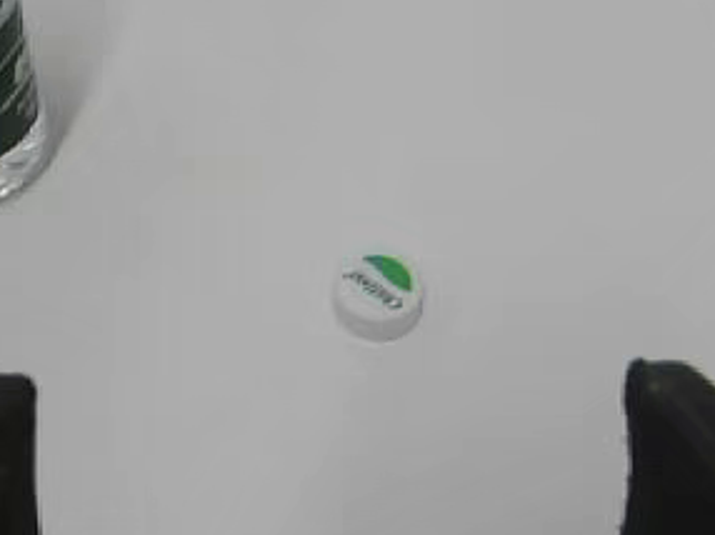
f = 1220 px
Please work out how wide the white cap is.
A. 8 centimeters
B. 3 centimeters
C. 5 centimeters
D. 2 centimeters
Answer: B.
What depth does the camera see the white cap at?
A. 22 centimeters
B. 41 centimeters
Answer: B.
